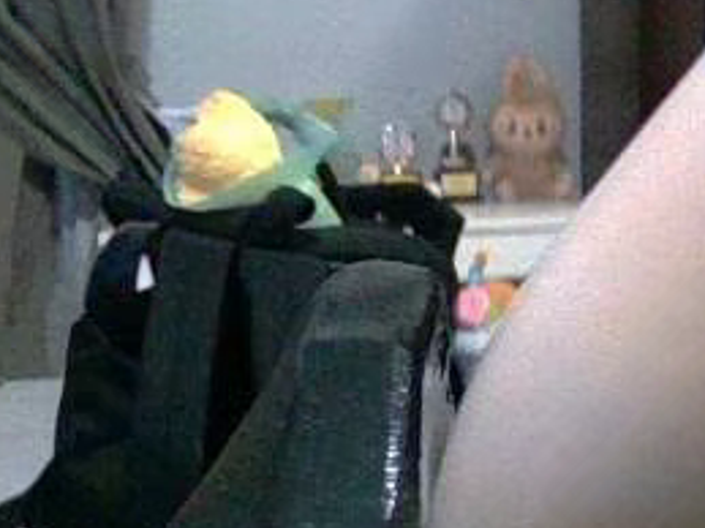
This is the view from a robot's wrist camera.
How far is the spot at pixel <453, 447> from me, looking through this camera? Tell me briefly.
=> The distance between the lens and the spot at pixel <453, 447> is 6.5 cm.
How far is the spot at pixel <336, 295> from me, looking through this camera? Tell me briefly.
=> The distance between the lens and the spot at pixel <336, 295> is 9.1 cm.
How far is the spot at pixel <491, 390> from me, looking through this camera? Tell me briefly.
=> The distance between the lens and the spot at pixel <491, 390> is 6.3 cm.
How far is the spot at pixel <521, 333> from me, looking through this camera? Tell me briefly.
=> The distance between the lens and the spot at pixel <521, 333> is 6.2 cm.
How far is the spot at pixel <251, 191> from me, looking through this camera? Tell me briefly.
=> The distance between the lens and the spot at pixel <251, 191> is 62.1 cm.
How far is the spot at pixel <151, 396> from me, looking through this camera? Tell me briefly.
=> The distance between the lens and the spot at pixel <151, 396> is 60.6 cm.
